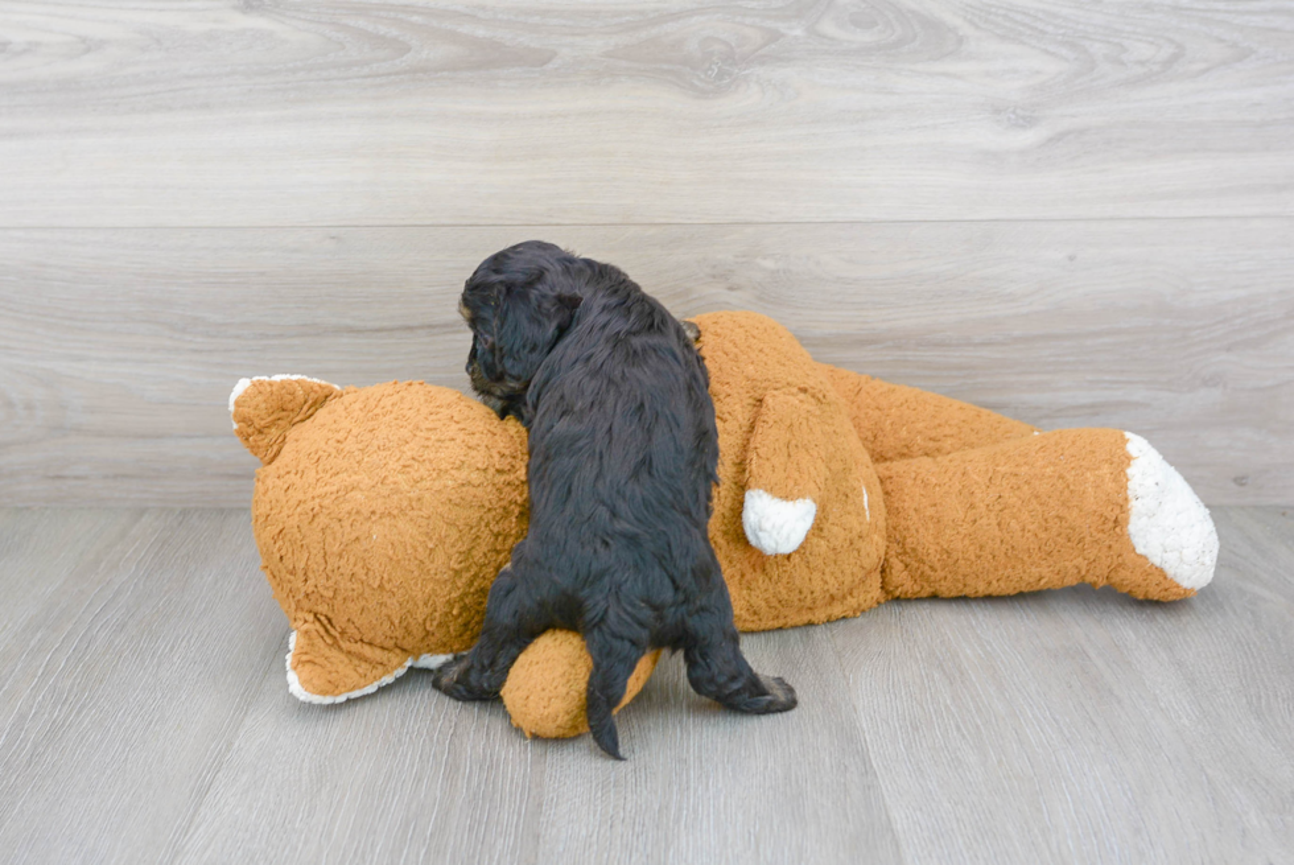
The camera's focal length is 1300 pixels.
estimated depth of the black puppy at [604, 484]: 723 millimeters
the brown teddy bear at [778, 518] distance from lens: 774 millimeters
depth reading for the point at [876, 527]: 867 millimeters
